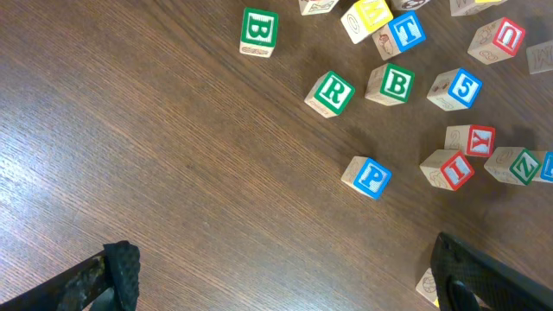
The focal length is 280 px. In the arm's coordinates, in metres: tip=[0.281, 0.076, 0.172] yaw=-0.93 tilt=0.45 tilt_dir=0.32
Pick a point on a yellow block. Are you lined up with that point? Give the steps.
Yellow block: pixel (369, 15)
Where the gripper would land: (247, 184)
Gap right in the picture ≈ 0.109 m
Gap up in the picture ≈ 0.158 m
Picture right, in the arm's axes = (cos(yaw), sin(yaw)) = (cos(-0.93), sin(-0.93)) = (0.598, -0.802)
Picture up, in the arm's axes = (-sin(yaw), cos(yaw)) = (0.802, 0.598)
Move = gap right * picture right + gap up * picture up = 0.109 * (0.598, -0.802) + 0.158 * (0.802, 0.598) = (0.192, 0.007) m
New position = tip + move = (0.281, 0.076) + (0.192, 0.007) = (0.473, 0.083) m
Distance to move = sqrt(0.192^2 + 0.007^2) = 0.192 m
Lined up (within 0.02 m)? 0.192 >= 0.02, so no
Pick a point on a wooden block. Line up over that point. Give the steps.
Wooden block: pixel (448, 171)
Where the gripper would land: (247, 184)
Gap right in the picture ≈ 0.198 m
Gap up in the picture ≈ 0.015 m
Picture right, in the arm's axes = (cos(yaw), sin(yaw)) = (cos(-0.93), sin(-0.93)) = (0.598, -0.802)
Picture up, in the arm's axes = (-sin(yaw), cos(yaw)) = (0.802, 0.598)
Move = gap right * picture right + gap up * picture up = 0.198 * (0.598, -0.802) + 0.015 * (0.802, 0.598) = (0.130, -0.150) m
New position = tip + move = (0.281, 0.076) + (0.130, -0.150) = (0.411, -0.074) m
Distance to move = sqrt(0.130^2 + (-0.150)^2) = 0.198 m
Lined up already (within 0.02 m)? 0.198 >= 0.02, so no
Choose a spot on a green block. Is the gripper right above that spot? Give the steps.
Green block: pixel (334, 92)
Where the gripper would land: (247, 184)
Gap right in the picture ≈ 0.077 m
Gap up in the picture ≈ 0.088 m
Picture right, in the arm's axes = (cos(yaw), sin(yaw)) = (cos(-0.93), sin(-0.93)) = (0.598, -0.802)
Picture up, in the arm's axes = (-sin(yaw), cos(yaw)) = (0.802, 0.598)
Move = gap right * picture right + gap up * picture up = 0.077 * (0.598, -0.802) + 0.088 * (0.802, 0.598) = (0.117, -0.009) m
New position = tip + move = (0.281, 0.076) + (0.117, -0.009) = (0.398, 0.067) m
Distance to move = sqrt(0.117^2 + (-0.009)^2) = 0.117 m
Lined up (within 0.02 m)? 0.117 >= 0.02, so no
